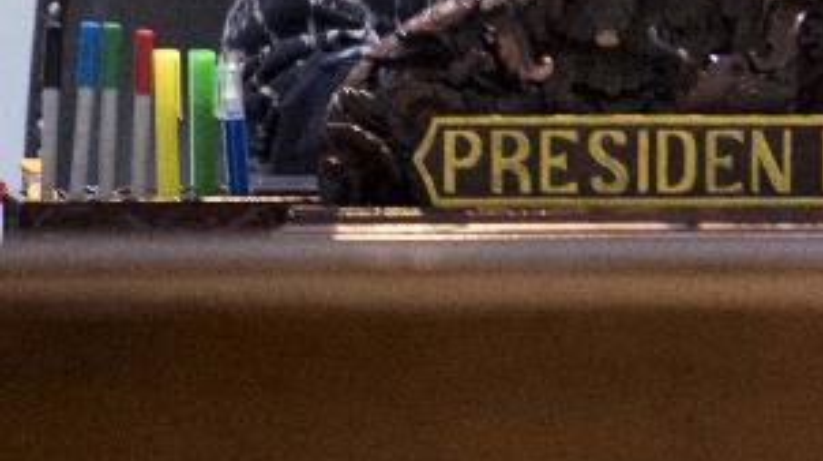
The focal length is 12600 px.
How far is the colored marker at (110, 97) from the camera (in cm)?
655.0
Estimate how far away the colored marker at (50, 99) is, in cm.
658.4
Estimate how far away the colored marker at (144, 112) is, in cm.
654.7
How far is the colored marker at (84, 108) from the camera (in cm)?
654.7
